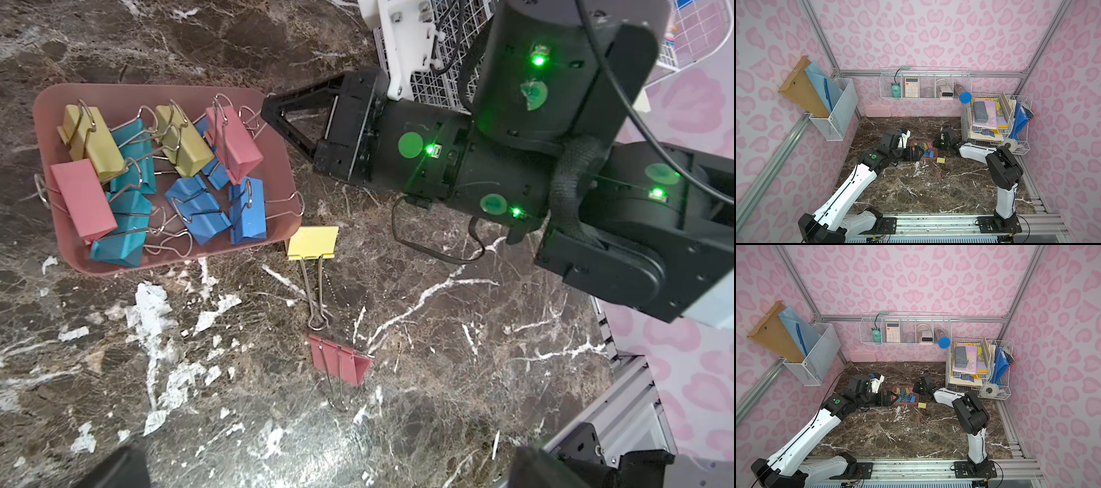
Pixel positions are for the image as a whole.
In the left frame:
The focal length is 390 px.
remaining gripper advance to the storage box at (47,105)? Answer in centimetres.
approximately 23.0 cm
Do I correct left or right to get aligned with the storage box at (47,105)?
left
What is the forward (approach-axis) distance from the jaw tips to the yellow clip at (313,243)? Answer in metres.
approximately 0.274 m
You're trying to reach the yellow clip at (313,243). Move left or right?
left
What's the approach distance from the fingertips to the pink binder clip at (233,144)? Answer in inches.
approximately 10.2 in
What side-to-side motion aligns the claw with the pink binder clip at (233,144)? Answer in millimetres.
left by 79 mm
